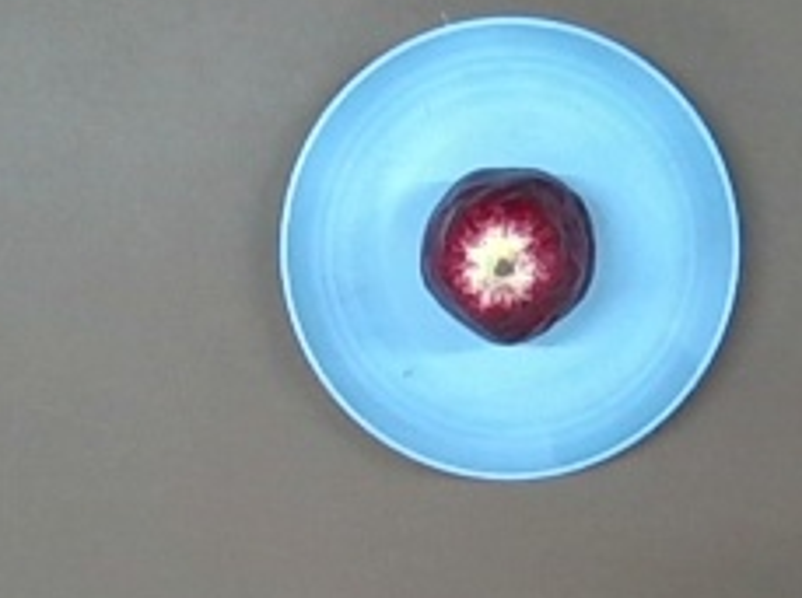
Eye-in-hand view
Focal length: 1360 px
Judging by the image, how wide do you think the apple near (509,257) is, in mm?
69
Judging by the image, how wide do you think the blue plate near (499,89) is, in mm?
199
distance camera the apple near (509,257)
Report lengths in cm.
53.0
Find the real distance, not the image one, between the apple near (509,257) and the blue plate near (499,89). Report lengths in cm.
10.4
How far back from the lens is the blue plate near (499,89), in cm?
59.3
